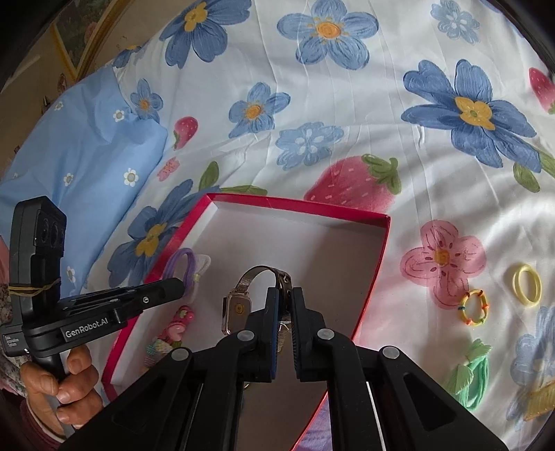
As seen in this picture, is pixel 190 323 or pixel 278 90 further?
pixel 278 90

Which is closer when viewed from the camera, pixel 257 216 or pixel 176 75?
pixel 257 216

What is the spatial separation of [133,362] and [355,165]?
0.35 meters

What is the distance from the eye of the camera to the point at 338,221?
17.2 cm

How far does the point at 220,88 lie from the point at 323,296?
18.16 inches

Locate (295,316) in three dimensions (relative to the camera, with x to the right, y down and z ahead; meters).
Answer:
(0.006, 0.036, 0.092)

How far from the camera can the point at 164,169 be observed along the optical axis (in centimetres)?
47.1

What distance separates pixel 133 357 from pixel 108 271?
241mm

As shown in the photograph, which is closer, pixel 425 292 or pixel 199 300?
pixel 425 292

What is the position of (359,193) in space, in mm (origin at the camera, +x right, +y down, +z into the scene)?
(83, -48, 215)

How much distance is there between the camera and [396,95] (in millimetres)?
268

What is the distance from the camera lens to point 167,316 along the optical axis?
188 millimetres

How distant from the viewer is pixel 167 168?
1.520 ft

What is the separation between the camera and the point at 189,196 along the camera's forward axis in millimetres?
350

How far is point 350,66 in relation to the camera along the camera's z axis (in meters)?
0.27

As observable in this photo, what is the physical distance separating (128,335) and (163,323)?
5.7 cm

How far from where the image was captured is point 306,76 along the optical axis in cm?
30.7

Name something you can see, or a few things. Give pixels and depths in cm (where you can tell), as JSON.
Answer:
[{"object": "gold mesh-strap watch", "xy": [239, 309]}, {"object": "flowered bedsheet", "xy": [347, 104], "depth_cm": 30.3}]
